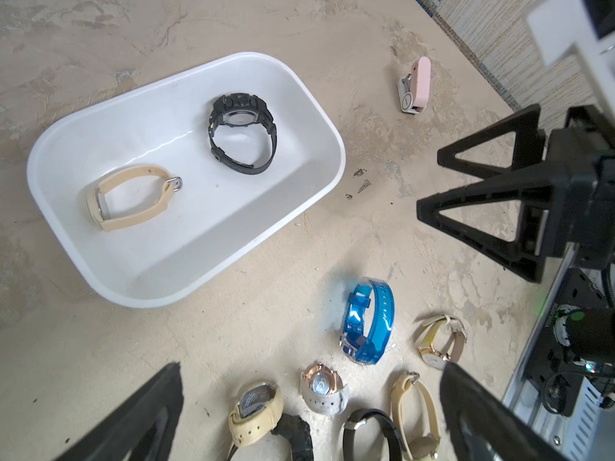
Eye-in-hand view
Q: Toward which side of the frame must the beige-strapped watch at (423, 449) be moved to get to the white storage box at (146, 263)? Say left or right.
Options: left | right
A: left
Q: In what sideways direction, relative to this photo, does the tan watch at (110, 224) have to be moved to line up with the gripper?
Options: right | left
A: right
Q: In the image, is the white storage box at (146, 263) down or up with respect to the beige-strapped watch at (423, 449)?
Options: down | up
A: up
Q: Moving the gripper 30cm ahead, are its fingertips left short of the white storage box at (146, 263)?
Options: Yes | No
A: No
Q: Vertically in the frame, which direction is the beige-strapped watch at (423, 449) from the tan watch at (110, 224): down or up?
Options: down | up
A: down
Q: If we drive the gripper forward 5cm, do the fingertips stop short of the point where they'd be even with the beige-strapped watch at (423, 449)?
Options: Yes | No
A: Yes
